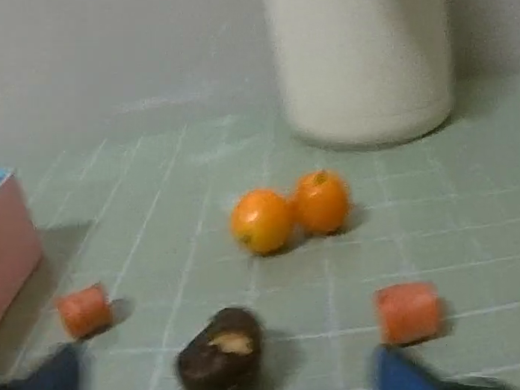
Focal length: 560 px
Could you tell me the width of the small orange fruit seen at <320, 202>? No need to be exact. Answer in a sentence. It measures about 3 cm.
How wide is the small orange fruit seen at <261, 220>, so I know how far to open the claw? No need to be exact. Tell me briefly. roughly 3 cm
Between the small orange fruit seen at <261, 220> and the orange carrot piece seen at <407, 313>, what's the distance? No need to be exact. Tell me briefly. About 9 cm, straight-line.
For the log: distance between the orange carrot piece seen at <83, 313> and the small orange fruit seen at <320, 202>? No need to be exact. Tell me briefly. Close to 13 cm.
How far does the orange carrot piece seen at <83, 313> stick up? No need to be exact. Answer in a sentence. It's 2 cm tall.
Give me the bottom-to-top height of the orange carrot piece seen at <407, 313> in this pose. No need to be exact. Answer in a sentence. It's 2 cm tall.
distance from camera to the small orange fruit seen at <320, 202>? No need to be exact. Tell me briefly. 27 cm from the camera.
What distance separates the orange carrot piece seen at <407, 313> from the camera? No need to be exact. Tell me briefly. Depth: 20 cm.
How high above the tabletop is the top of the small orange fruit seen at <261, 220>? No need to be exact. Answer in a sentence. Its top is 3 cm up.
